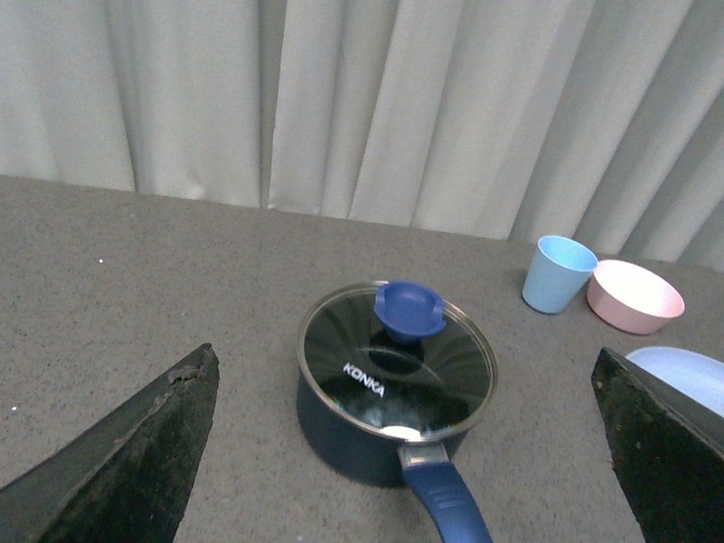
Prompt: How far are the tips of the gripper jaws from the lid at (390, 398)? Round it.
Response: The lid at (390, 398) lies roughly 0.23 metres from the fingertips.

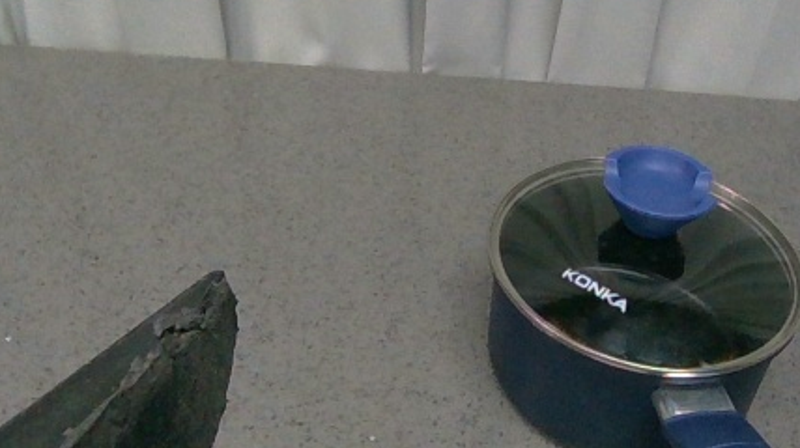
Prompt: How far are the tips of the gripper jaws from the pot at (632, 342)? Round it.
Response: The pot at (632, 342) lies roughly 0.25 metres from the fingertips.

